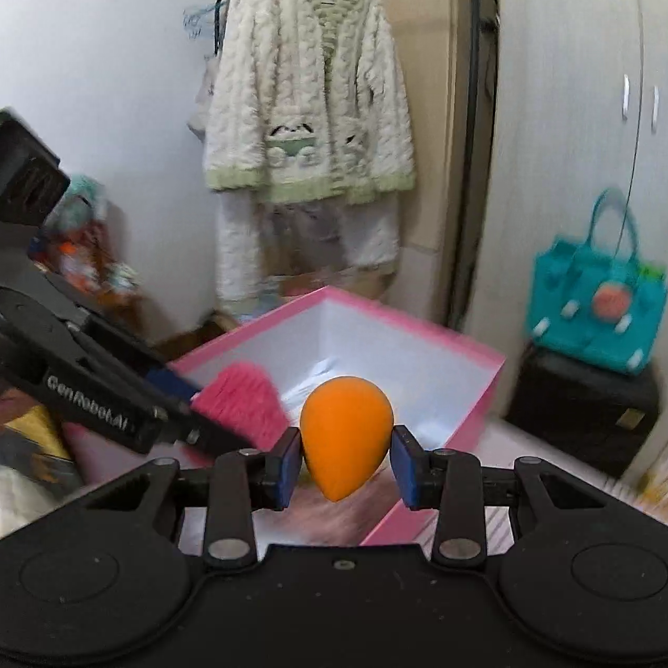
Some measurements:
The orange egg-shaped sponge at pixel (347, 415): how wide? approximately 37 mm
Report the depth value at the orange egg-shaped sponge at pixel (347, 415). approximately 135 mm
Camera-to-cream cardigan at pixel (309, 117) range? approximately 794 mm
